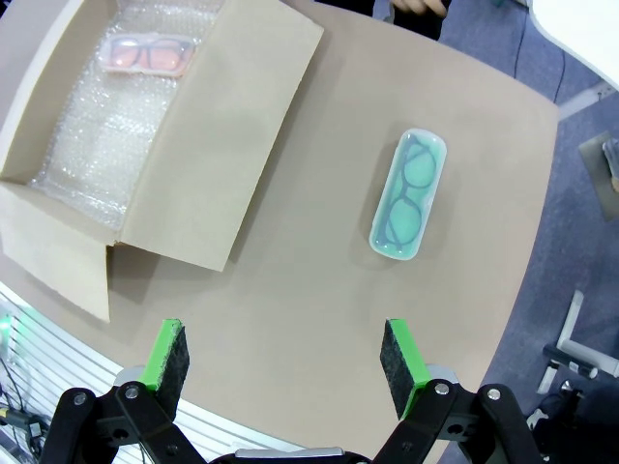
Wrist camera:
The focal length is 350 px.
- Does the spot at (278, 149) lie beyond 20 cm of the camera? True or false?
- true
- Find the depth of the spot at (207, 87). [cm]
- roughly 35.0 cm
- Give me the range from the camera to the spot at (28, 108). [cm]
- roughly 35.4 cm
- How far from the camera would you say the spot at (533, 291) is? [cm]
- roughly 125.9 cm
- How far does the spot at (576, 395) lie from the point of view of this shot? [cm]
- roughly 112.3 cm
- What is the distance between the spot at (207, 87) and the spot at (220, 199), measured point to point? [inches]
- roughly 5.0 in
